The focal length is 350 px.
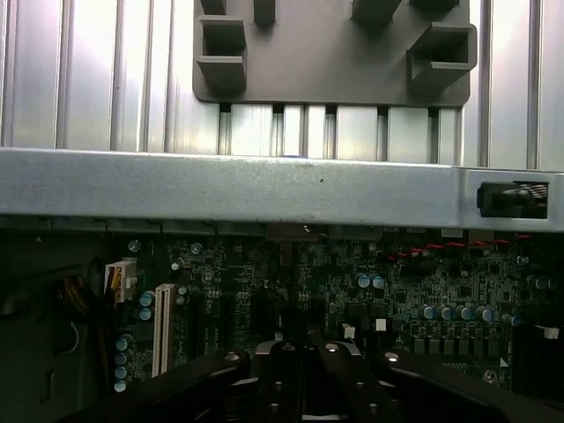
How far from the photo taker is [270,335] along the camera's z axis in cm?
23.6

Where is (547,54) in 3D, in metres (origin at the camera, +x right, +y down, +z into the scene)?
(0.209, -0.127, 0.270)

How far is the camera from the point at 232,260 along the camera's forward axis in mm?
237

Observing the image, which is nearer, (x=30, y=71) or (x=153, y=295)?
(x=153, y=295)

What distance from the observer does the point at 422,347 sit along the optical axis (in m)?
0.24

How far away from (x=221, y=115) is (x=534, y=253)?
24.9 centimetres

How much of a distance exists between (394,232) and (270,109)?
12.7 cm

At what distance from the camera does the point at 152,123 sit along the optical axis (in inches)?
10.13

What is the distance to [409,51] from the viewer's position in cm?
25.6

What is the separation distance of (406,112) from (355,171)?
203 mm

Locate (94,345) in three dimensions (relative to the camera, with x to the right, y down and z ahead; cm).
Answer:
(-11.8, 8.2, 21.7)

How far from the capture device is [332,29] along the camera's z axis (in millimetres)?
259

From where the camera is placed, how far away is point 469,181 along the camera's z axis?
9.1cm

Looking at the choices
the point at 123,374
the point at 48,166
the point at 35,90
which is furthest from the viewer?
the point at 35,90

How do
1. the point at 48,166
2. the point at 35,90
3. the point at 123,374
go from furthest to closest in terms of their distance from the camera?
the point at 35,90, the point at 123,374, the point at 48,166

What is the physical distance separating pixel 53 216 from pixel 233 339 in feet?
0.56

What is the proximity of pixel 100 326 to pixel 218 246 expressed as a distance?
0.287ft

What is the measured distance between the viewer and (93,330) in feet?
0.70

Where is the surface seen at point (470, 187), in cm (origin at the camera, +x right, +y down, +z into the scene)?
(5.0, -0.8, 9.1)

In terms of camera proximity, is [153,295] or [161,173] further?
[153,295]

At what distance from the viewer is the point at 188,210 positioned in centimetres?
8.8

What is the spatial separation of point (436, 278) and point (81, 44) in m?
0.31

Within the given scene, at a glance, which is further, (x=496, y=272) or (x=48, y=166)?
(x=496, y=272)
